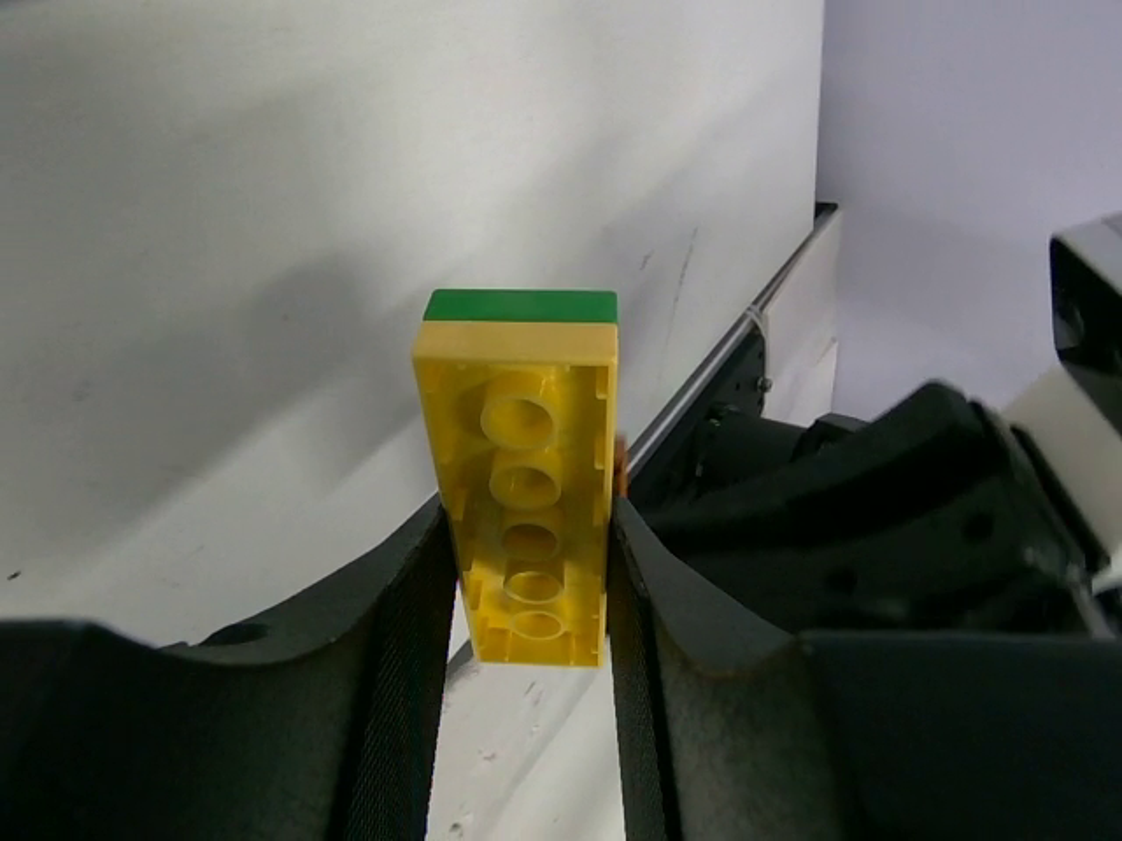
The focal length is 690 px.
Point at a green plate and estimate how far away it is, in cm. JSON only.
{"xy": [521, 305], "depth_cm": 10.6}
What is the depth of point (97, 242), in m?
0.138
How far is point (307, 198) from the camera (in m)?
0.175
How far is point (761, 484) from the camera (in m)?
0.198
